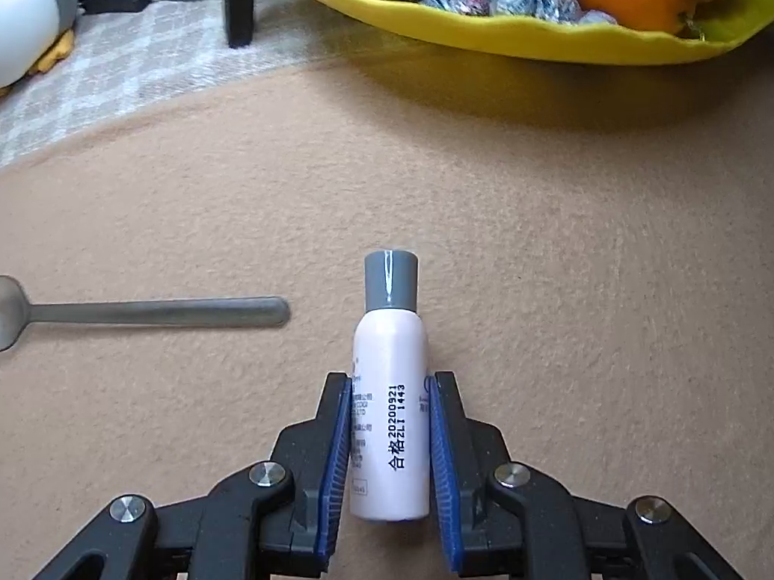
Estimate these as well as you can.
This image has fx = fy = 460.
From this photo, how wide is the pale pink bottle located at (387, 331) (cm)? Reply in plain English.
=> Just about 1.8 cm.
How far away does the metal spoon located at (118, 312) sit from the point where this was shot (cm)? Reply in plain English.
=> 16.2 cm.
